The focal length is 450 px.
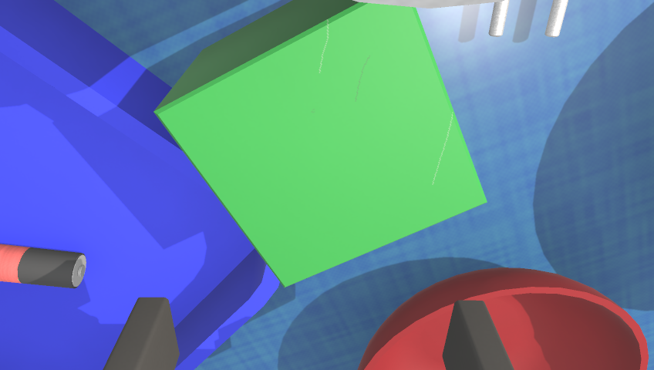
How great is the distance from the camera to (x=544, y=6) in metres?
0.150

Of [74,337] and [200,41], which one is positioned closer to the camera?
[200,41]

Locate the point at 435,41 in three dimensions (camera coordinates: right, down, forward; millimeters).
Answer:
(37, -50, 154)

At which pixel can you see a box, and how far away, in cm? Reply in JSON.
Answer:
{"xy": [324, 132], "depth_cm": 10.2}

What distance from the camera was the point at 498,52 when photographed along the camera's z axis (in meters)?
0.157

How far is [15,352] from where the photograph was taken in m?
0.212

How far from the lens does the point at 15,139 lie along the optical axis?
0.159 metres

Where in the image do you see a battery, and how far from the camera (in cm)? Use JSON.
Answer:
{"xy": [42, 266], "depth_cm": 17.3}

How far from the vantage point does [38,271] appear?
6.78 inches

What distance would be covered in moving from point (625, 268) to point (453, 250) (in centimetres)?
8.6

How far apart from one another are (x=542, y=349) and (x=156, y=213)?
0.649 feet

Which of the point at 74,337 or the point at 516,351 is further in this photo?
the point at 516,351

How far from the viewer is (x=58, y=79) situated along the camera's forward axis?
120 mm

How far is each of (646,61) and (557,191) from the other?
2.26 inches

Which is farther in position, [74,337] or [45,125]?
[74,337]

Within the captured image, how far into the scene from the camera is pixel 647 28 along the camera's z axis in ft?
0.511

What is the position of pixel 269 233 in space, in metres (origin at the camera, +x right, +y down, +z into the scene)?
(-0.015, 0.013, 0.116)

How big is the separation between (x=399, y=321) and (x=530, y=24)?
0.118 meters

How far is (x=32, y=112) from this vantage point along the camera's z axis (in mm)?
155

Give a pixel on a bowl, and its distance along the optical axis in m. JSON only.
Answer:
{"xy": [517, 323], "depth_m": 0.221}
